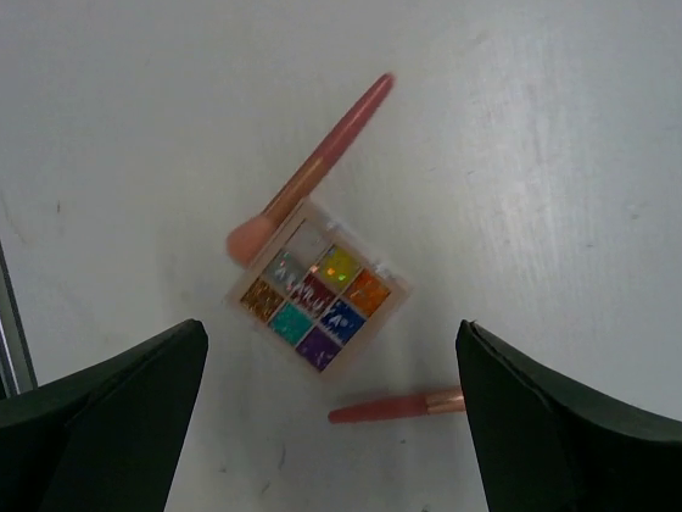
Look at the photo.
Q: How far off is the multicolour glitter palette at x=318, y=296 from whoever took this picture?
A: I'd estimate 9.5in.
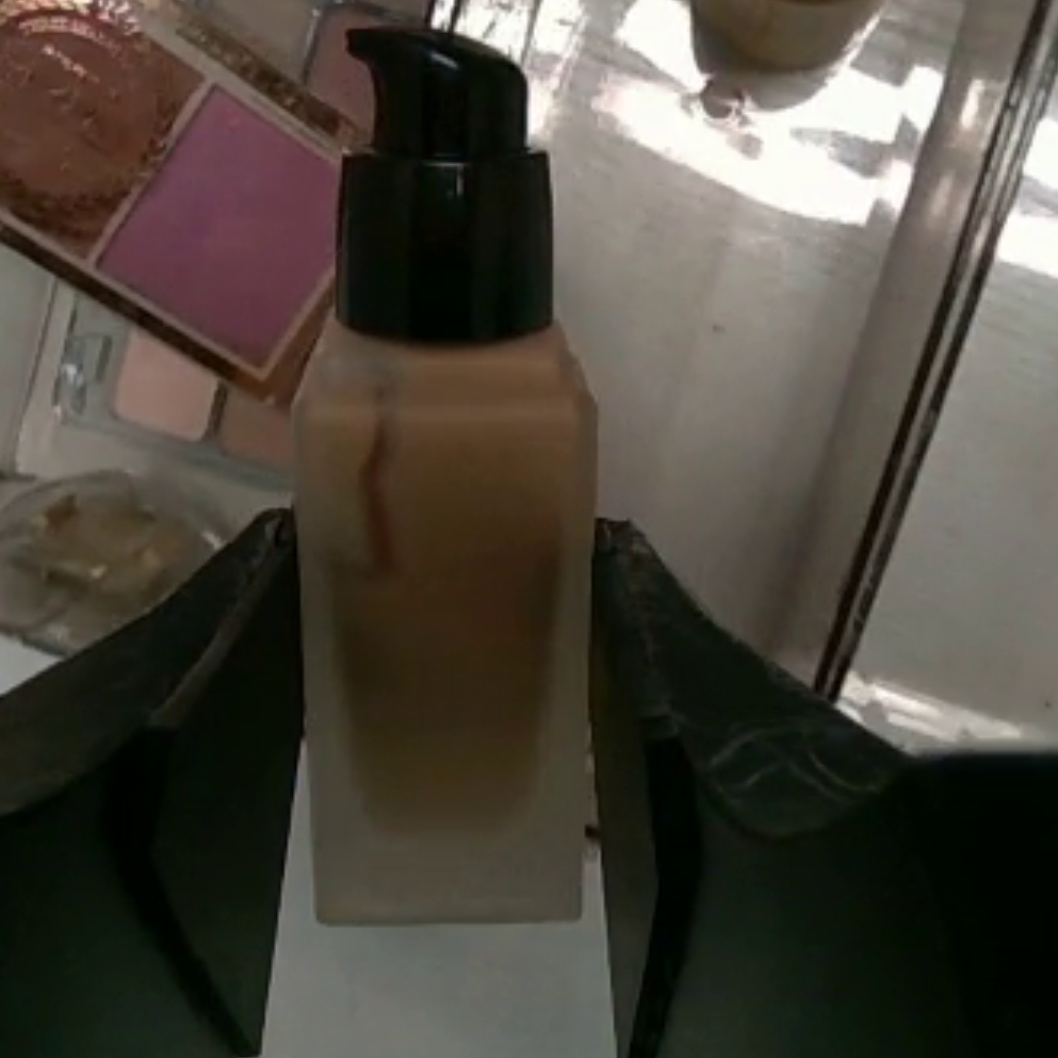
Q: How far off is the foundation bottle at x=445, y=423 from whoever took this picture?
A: I'd estimate 4.8in.
